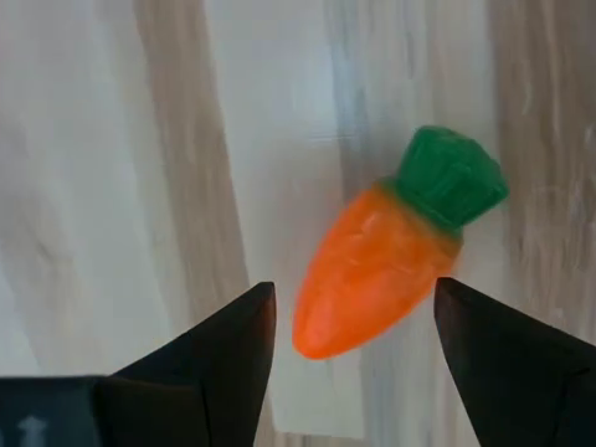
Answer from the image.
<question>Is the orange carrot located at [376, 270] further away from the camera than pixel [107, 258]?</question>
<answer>no</answer>
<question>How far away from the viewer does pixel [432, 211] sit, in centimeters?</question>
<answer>11.8 cm</answer>
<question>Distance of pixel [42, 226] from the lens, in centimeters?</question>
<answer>19.1 cm</answer>
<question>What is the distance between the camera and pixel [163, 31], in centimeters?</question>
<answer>15.1 cm</answer>
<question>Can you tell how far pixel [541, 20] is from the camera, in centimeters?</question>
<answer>11.9 cm</answer>
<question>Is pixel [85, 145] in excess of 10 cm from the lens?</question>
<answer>yes</answer>
